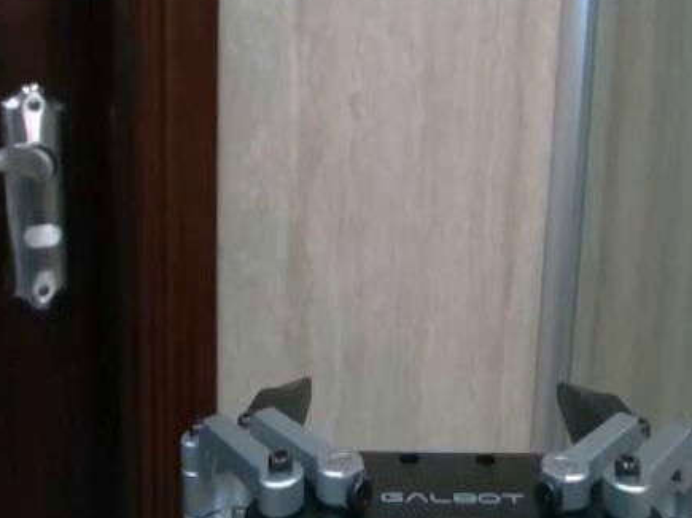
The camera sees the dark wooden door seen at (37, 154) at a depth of 41.3 centimetres.
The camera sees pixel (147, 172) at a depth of 40.4 centimetres.
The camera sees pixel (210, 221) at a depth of 42.7 centimetres.
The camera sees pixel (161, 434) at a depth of 43.7 centimetres.
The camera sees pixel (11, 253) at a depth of 42.8 centimetres.
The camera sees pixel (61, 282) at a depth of 43.6 centimetres.
